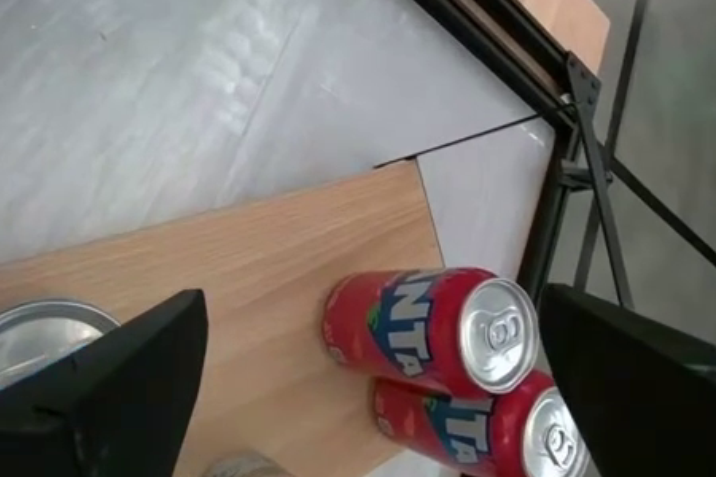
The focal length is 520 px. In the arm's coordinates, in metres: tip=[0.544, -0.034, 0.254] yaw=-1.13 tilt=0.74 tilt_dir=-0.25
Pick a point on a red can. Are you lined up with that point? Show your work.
Red can: pixel (431, 328)
Spot straight below the gripper: (137, 324)
Offset right in the picture ≈ 0.105 m
Offset up in the picture ≈ -0.001 m
Picture right, in the arm's axes = (cos(yaw), sin(yaw)) = (cos(-1.13), sin(-1.13)) = (0.427, -0.904)
Picture up, in the arm's axes = (-sin(yaw), cos(yaw)) = (0.904, 0.427)
Move = offset right × picture right + offset up × picture up = 0.105 × (0.427, -0.904) + (-0.001) × (0.904, 0.427) = (0.044, -0.095) m
Goal = tip + move = (0.544, -0.034) + (0.044, -0.095) = (0.588, -0.129) m
Distance to move = √(0.044² + (-0.095)²) = 0.105 m
Lined up (within 0.02 m)? 0.105 ≥ 0.02, so no
